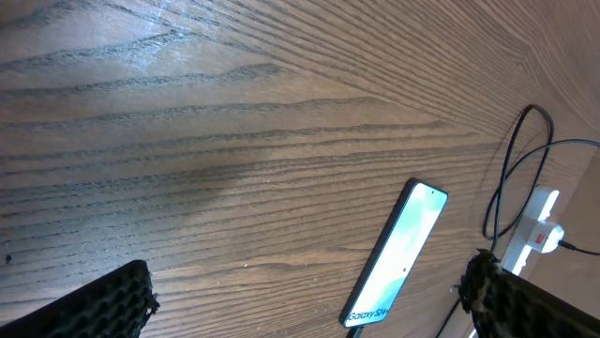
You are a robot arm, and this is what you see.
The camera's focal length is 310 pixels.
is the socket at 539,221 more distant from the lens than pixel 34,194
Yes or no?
yes

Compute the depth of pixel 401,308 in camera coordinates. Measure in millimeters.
roughly 372 mm

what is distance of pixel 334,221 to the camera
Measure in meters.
roughly 0.231 m

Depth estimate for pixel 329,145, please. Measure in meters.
roughly 0.199 m

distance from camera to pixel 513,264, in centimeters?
roughly 56.3 cm

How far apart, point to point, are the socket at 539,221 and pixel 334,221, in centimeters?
roughly 49.6 cm

